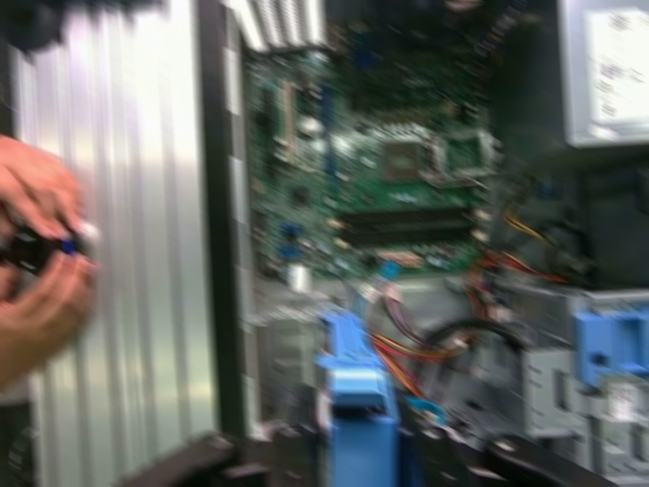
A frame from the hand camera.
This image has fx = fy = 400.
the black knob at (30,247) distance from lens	40.4 centimetres
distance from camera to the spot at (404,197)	41.7 centimetres
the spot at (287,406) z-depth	42.3 centimetres
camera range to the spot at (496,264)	38.2 centimetres
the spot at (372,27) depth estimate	35.4 centimetres
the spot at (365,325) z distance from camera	43.8 centimetres
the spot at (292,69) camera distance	42.6 centimetres
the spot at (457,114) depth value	42.0 centimetres
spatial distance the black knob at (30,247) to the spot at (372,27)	39.7 centimetres
